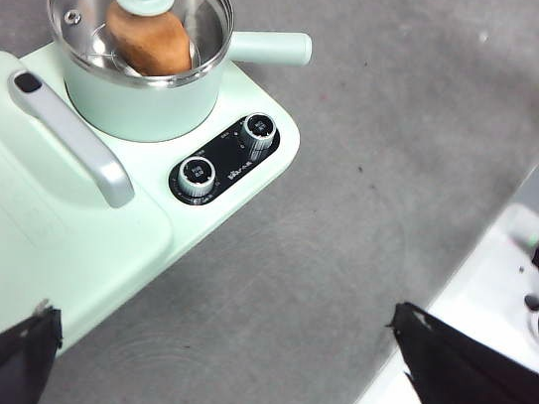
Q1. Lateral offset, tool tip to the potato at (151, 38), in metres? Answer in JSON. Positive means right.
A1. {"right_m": -0.07}

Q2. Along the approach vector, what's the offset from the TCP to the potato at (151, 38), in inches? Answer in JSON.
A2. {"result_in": 12}

